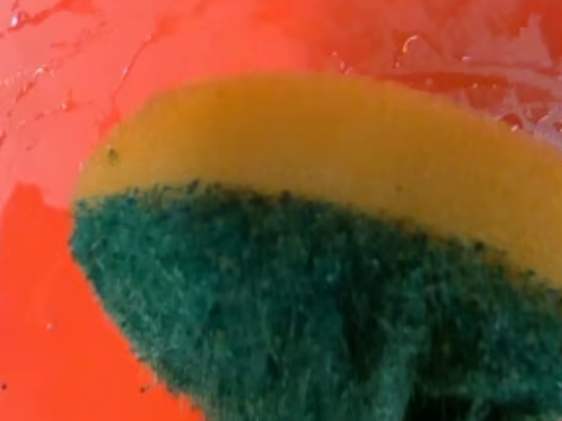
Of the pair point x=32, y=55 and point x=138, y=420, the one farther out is point x=138, y=420.
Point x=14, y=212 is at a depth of 15 cm.
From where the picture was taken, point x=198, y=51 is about 15 cm away.
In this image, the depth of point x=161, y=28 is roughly 15 cm.
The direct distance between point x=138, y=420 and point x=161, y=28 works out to 10 cm.
